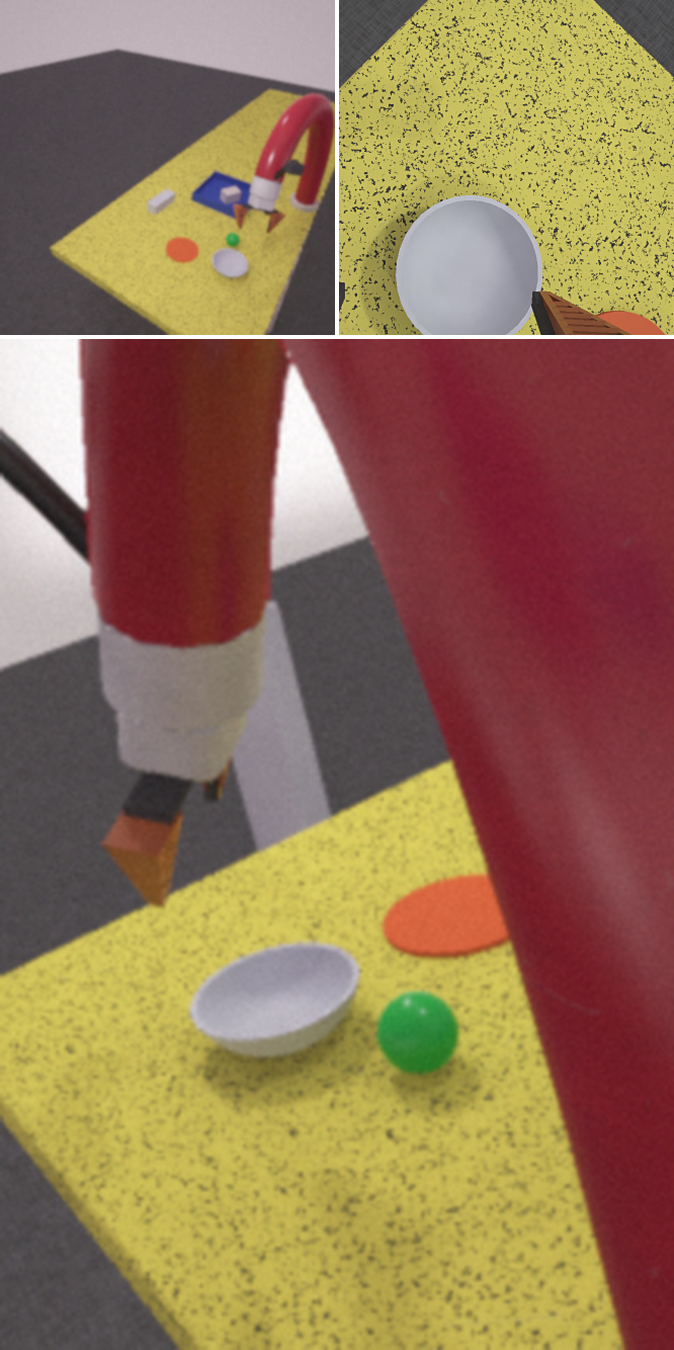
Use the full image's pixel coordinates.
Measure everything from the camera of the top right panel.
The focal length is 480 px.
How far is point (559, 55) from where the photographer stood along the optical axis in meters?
0.357

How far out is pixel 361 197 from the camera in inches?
11.62

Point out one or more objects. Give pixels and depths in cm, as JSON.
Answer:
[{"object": "bowl", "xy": [468, 270], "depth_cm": 31.0}]

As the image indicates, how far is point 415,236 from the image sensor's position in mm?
286

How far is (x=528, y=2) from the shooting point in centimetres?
35.4

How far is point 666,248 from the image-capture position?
367 millimetres

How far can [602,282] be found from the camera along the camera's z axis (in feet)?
1.136

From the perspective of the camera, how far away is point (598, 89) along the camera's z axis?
36.5 cm
